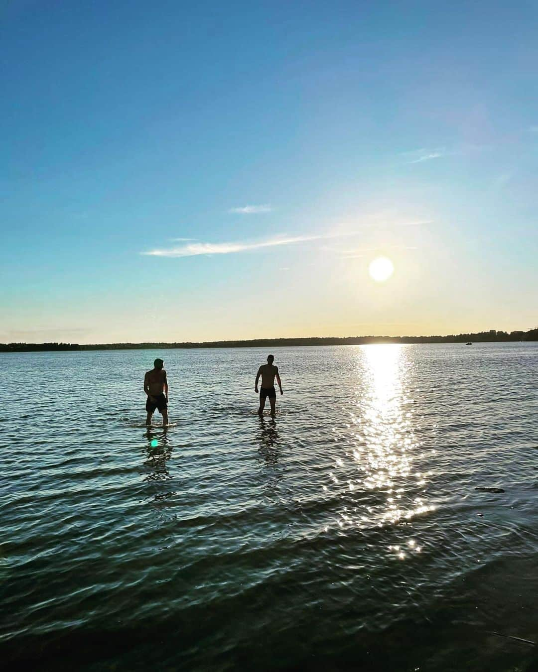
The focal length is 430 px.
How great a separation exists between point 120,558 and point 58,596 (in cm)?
128

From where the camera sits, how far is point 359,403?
29141 millimetres

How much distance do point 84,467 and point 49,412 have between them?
14.9 meters

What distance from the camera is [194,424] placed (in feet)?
69.4

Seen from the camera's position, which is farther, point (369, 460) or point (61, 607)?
point (369, 460)

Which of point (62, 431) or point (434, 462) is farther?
point (62, 431)

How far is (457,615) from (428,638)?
74 centimetres

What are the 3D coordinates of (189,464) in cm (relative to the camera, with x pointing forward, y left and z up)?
(1383, 255, -411)

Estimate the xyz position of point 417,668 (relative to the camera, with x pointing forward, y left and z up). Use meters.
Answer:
(4.88, -1.67, -3.75)

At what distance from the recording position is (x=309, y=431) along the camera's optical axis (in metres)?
19.4

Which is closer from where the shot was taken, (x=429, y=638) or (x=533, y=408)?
(x=429, y=638)

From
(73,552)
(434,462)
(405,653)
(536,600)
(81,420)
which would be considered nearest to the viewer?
(405,653)

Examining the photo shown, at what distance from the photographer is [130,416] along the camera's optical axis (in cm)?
2441

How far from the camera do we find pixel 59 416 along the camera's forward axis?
80.3ft

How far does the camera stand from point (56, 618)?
232 inches

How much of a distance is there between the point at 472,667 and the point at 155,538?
5697 mm

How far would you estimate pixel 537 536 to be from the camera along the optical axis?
27.0 feet

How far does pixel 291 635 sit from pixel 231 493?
561 cm

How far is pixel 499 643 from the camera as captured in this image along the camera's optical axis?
5.28m

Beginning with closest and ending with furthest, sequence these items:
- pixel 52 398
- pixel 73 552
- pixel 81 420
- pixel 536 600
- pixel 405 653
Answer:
pixel 405 653 < pixel 536 600 < pixel 73 552 < pixel 81 420 < pixel 52 398

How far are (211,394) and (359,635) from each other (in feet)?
98.1

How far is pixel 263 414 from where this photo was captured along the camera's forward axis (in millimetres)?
23938

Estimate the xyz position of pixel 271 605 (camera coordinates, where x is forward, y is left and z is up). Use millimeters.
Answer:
(6176, -39, -3837)
